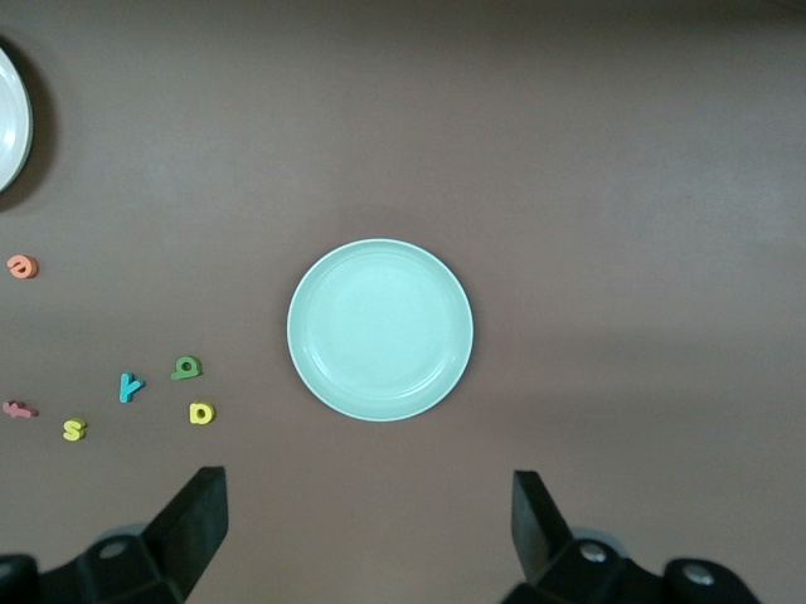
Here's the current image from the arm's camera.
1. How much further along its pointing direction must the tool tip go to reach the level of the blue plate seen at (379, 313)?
376 mm
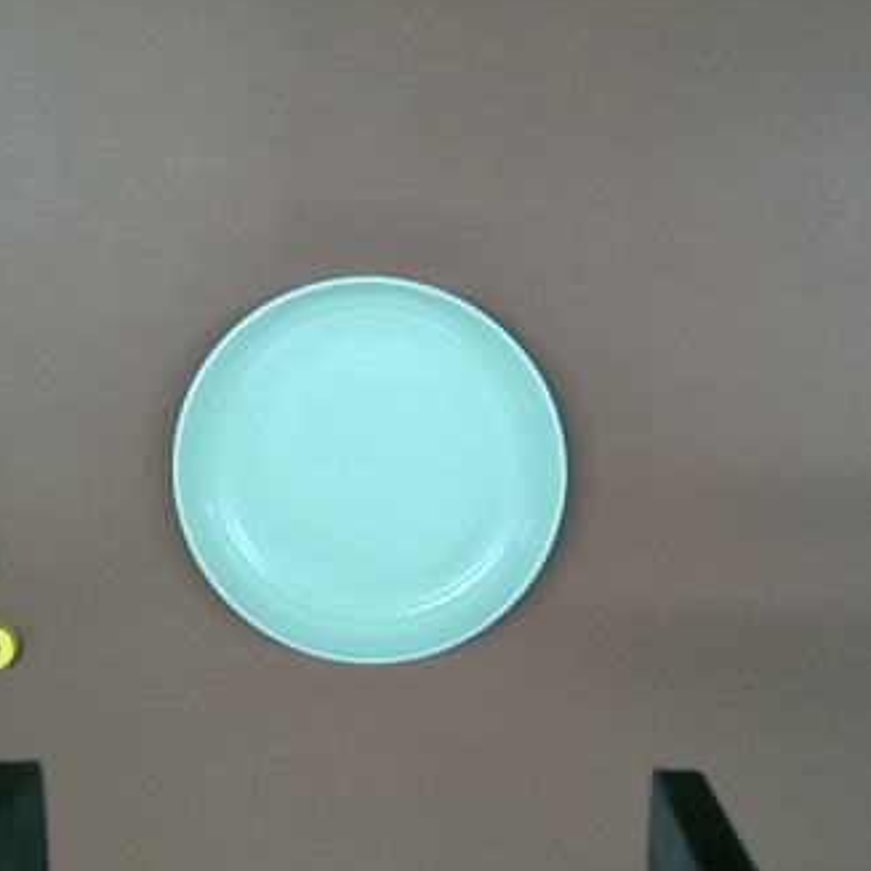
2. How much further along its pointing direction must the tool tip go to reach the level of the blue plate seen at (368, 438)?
376 mm
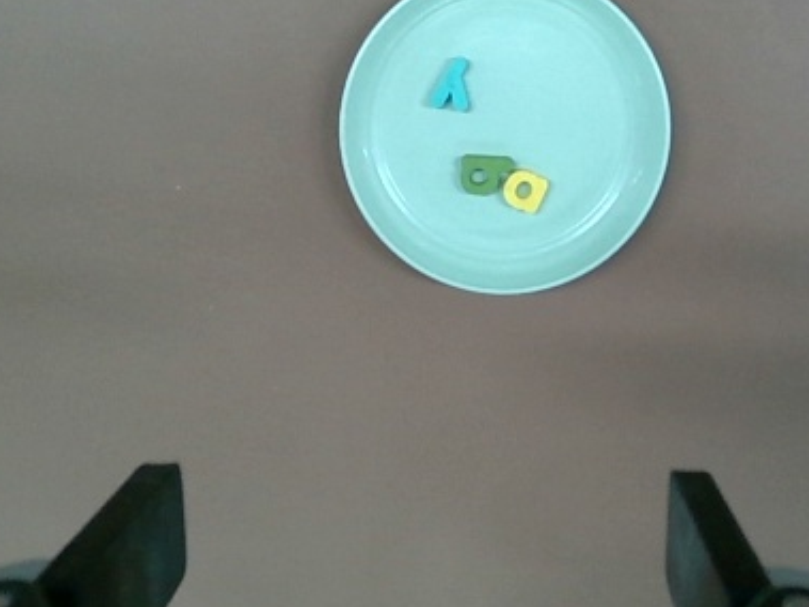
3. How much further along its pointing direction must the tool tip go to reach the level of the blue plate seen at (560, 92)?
356 mm
